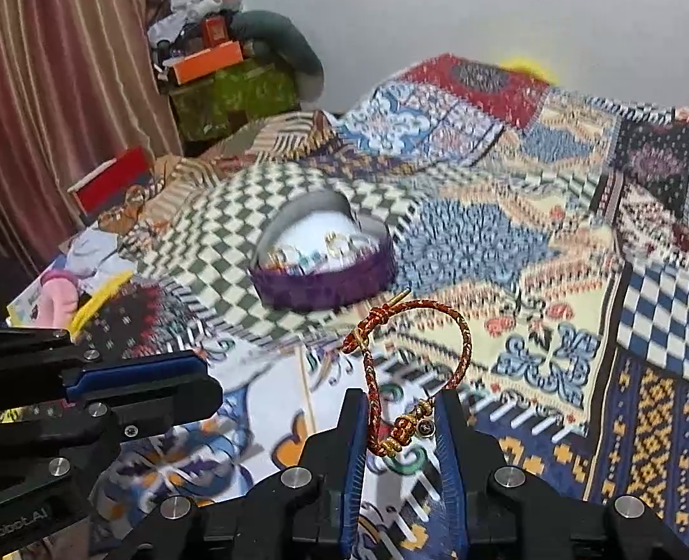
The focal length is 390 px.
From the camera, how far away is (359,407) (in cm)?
10.8

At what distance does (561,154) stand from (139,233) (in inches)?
33.20

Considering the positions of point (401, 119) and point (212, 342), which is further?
point (401, 119)

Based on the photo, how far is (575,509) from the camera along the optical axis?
6.0 centimetres

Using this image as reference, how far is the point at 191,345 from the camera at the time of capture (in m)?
0.264

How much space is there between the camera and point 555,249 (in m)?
0.245

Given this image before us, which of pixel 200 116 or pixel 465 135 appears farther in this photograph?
pixel 200 116

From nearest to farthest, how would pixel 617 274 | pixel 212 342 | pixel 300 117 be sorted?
pixel 617 274, pixel 212 342, pixel 300 117

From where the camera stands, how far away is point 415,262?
289mm

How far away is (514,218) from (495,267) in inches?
2.79

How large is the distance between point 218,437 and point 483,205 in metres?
0.268

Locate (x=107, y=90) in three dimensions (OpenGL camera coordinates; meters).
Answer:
(-1.131, 0.889, -1.447)

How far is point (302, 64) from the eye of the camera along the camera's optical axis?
159.5cm

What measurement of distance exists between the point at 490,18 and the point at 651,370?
1387 mm

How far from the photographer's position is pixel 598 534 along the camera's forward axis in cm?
5.3

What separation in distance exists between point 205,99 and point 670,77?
175.6 centimetres

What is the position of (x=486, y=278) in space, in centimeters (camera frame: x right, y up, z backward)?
(8.5, 0.2, -22.9)

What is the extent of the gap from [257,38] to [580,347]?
168.5 cm

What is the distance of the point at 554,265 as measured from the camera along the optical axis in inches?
8.68

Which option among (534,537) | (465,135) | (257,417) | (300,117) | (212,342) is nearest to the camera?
(534,537)

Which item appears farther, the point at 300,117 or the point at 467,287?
the point at 300,117

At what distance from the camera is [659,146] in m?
0.463

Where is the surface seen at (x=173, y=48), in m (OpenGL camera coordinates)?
(-0.822, 1.071, -1.479)
